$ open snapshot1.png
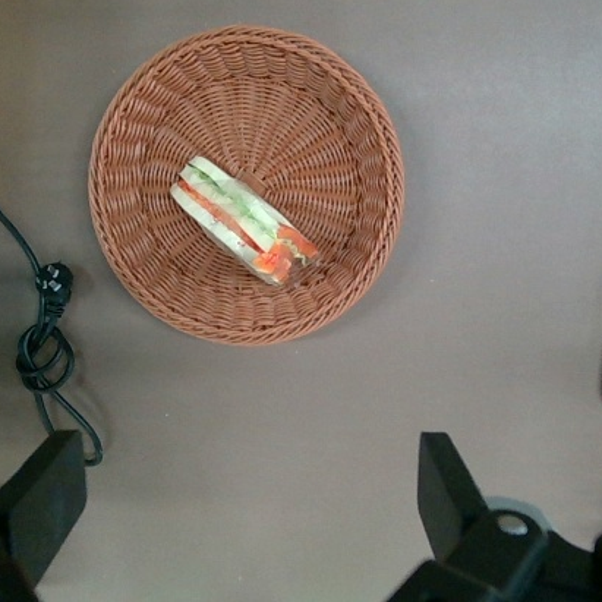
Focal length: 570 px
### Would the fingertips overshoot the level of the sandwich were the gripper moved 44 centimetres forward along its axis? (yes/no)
Yes

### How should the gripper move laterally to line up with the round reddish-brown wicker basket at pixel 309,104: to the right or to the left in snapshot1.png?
Right

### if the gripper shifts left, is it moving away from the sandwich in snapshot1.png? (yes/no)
No

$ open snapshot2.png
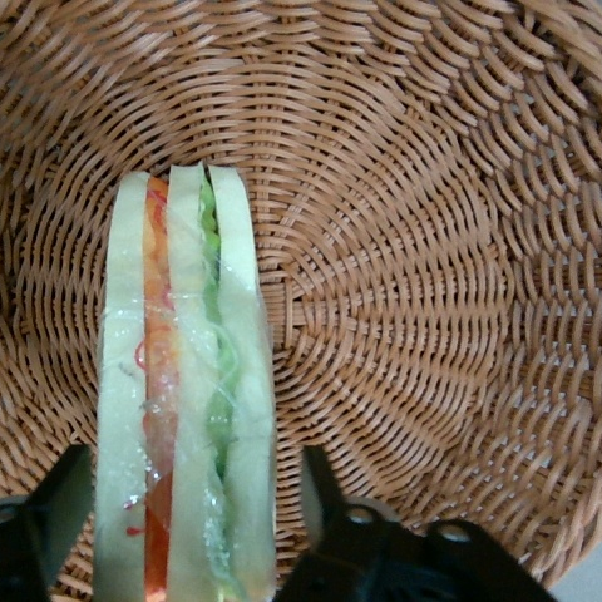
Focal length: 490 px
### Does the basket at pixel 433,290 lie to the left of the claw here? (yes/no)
No

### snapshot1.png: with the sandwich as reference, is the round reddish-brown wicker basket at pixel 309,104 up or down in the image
Up

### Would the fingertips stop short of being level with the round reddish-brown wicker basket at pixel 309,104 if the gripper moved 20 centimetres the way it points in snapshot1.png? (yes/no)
Yes

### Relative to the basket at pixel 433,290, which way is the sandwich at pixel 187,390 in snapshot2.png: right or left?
Left

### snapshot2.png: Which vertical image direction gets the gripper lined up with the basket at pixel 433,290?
Up

